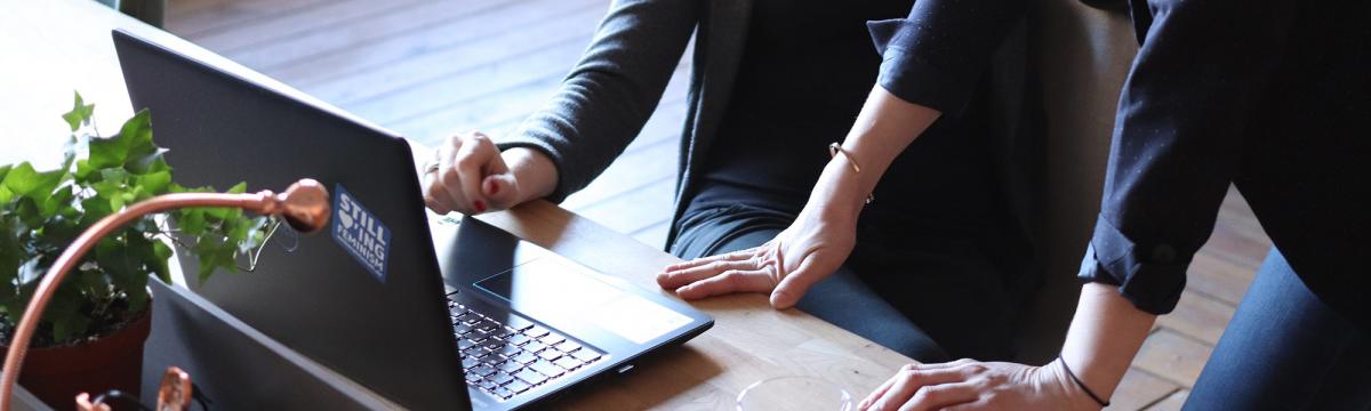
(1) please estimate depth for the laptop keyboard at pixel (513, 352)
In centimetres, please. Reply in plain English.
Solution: The estimated depth of the laptop keyboard at pixel (513, 352) from the camera is 228.7cm.
